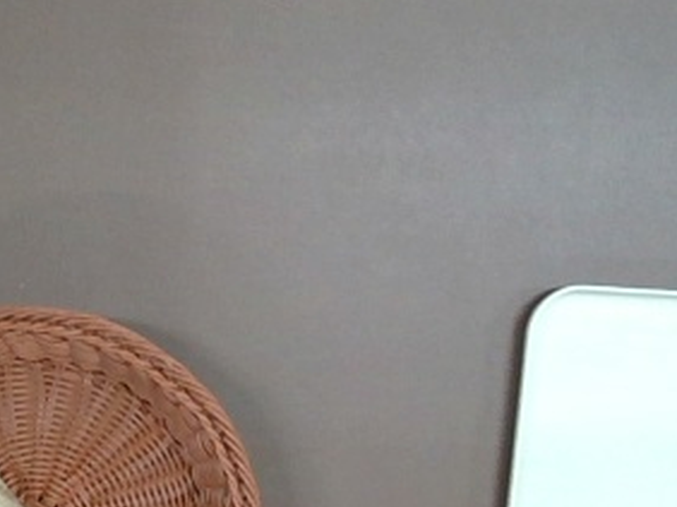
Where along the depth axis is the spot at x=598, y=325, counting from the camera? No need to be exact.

26 inches

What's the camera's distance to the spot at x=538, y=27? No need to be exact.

26 inches

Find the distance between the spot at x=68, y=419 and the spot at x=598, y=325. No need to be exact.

14 inches

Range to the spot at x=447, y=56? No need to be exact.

25 inches

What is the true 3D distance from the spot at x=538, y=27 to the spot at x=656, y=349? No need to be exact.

9 inches

